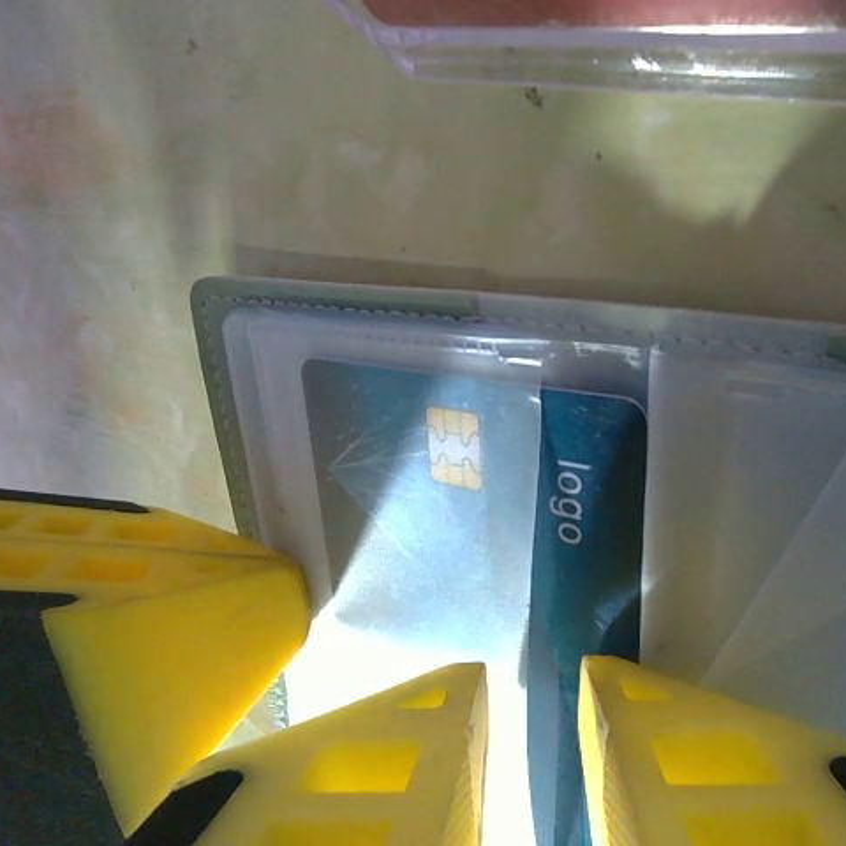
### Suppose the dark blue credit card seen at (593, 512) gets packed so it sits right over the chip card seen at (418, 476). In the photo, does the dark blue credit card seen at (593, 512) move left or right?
Left.

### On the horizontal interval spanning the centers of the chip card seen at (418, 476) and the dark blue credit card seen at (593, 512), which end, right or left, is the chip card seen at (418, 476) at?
Left.

